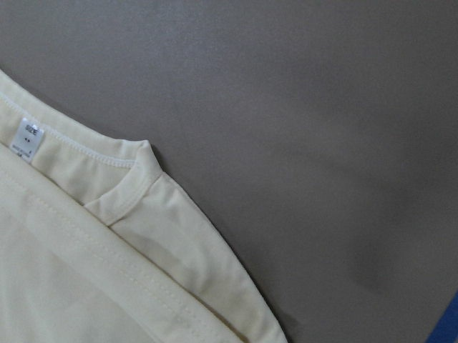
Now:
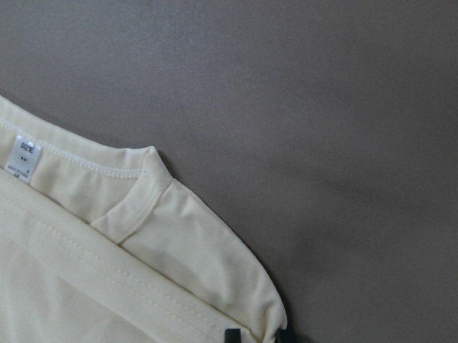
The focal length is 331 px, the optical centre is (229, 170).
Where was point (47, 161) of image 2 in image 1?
[49, 144]
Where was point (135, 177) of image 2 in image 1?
[128, 167]
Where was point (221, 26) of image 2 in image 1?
[219, 36]
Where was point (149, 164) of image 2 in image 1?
[142, 156]
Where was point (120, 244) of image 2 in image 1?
[110, 226]
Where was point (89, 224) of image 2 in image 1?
[82, 205]
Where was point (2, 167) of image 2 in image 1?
[7, 145]
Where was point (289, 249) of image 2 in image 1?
[261, 245]
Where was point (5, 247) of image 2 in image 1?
[4, 220]
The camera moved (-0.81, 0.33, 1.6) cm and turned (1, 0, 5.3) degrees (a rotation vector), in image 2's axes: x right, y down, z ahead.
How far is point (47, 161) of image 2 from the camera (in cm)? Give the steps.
In image 1: (49, 144)
Lens distortion: small
Without the rotation = (49, 144) rotated by (-1, 0, -5.3) degrees = (48, 167)
Parallax in y = 167 − 161 = 6 px, too small to triangulate
Depth by eye ≈ 19.5 cm
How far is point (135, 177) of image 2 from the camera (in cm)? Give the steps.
In image 1: (128, 167)
Lens distortion: small
Without the rotation = (128, 167) rotated by (-1, 0, -5.3) degrees = (128, 182)
Parallax in x = 128 − 135 = -7 px, too small to triangulate
Depth by eye ≈ 17.9 cm
